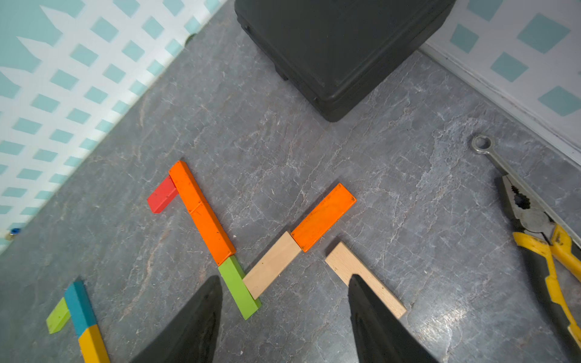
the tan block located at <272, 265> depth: 26.7 centimetres
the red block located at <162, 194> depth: 35.4 centimetres
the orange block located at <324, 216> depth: 25.6 centimetres
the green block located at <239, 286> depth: 28.0 centimetres
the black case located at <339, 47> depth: 23.6 centimetres
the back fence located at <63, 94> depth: 40.4 centimetres
